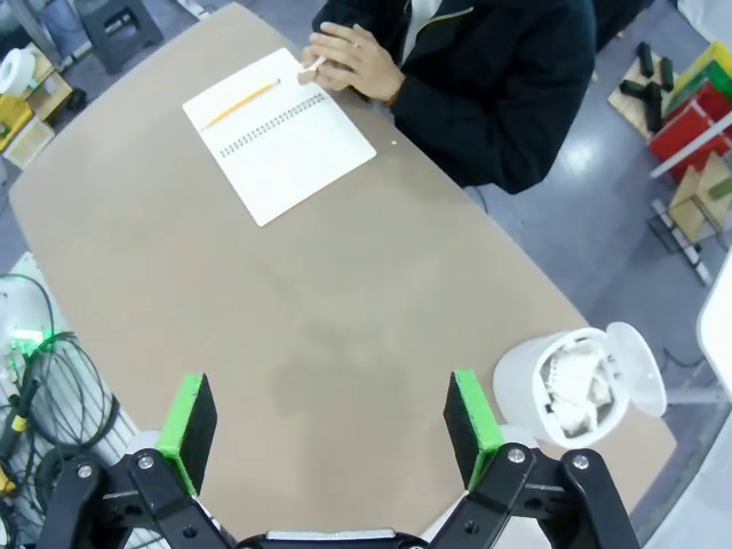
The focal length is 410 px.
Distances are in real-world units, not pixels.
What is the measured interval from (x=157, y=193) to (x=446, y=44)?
0.489m

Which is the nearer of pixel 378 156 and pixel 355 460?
pixel 355 460

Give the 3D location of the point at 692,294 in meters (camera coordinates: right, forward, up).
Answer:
(1.592, 1.590, -0.046)

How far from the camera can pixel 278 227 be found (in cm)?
58.3

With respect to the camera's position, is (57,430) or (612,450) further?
(57,430)

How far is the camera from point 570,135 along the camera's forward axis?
1.683m

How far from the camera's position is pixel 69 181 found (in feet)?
1.908

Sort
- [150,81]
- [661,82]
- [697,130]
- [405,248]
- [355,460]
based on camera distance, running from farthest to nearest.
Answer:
[661,82], [697,130], [150,81], [405,248], [355,460]

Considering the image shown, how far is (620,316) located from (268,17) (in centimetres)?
214.2

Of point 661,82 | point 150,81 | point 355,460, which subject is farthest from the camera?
point 661,82

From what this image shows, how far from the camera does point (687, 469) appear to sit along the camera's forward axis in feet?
4.510

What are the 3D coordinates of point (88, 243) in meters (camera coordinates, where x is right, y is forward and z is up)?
(-0.447, 0.562, 0.068)

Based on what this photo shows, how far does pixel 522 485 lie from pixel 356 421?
0.476 meters

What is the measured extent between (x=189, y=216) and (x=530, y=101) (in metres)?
0.521

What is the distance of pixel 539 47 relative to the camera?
1.477ft

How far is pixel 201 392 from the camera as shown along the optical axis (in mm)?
121

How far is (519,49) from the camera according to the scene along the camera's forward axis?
47.3 centimetres

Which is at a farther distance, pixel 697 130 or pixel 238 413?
pixel 697 130

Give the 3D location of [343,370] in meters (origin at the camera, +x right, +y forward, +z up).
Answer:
(-0.031, 0.548, -0.114)

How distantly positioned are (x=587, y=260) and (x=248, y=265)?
4.852 ft

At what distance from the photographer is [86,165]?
0.589 m

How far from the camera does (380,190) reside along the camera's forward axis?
602 millimetres

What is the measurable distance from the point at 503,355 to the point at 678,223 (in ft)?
5.095
